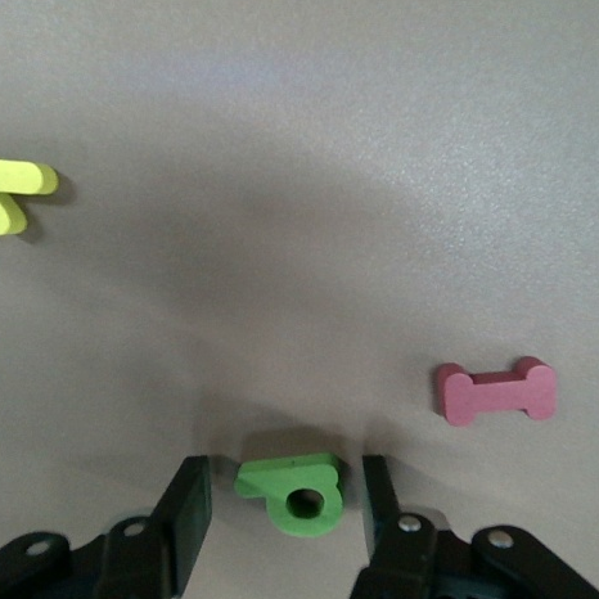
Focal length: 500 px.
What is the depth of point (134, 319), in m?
0.148
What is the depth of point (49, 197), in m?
0.142
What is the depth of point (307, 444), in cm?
15.4
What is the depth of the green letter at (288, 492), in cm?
15.2
